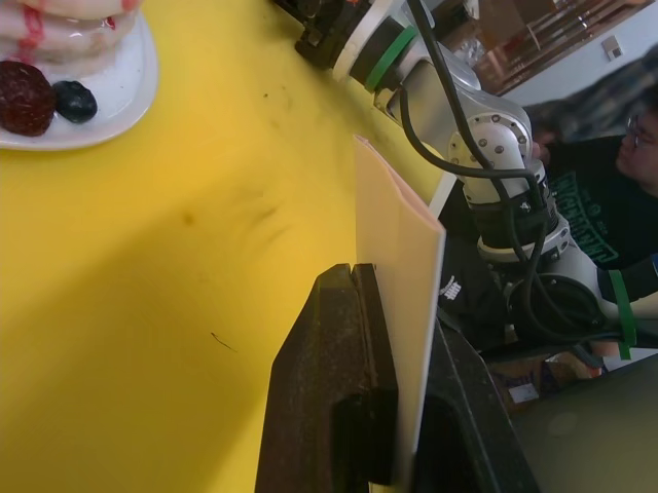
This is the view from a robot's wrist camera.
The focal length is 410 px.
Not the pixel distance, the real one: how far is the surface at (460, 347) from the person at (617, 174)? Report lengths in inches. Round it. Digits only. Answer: 43
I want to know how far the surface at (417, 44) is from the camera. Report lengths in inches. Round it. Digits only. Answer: 11
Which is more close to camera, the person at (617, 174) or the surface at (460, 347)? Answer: surface at (460, 347)
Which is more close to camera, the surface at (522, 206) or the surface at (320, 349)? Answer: surface at (320, 349)
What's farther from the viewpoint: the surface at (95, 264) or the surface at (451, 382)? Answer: surface at (95, 264)
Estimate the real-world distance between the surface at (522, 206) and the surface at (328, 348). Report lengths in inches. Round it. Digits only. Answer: 11
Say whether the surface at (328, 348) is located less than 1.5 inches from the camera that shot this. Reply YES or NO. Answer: NO.
